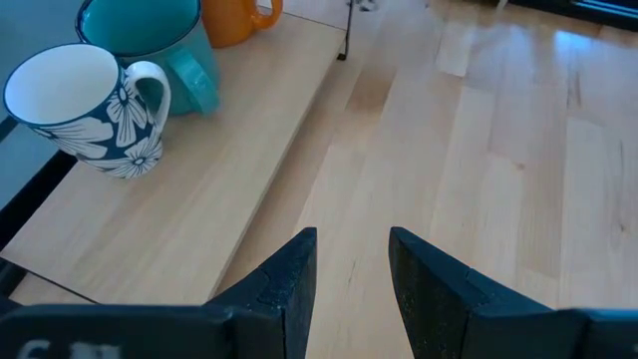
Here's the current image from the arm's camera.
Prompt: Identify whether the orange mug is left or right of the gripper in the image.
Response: left

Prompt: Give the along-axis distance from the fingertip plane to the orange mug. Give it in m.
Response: 0.320m

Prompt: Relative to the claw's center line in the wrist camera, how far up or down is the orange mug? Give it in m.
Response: up 0.108m

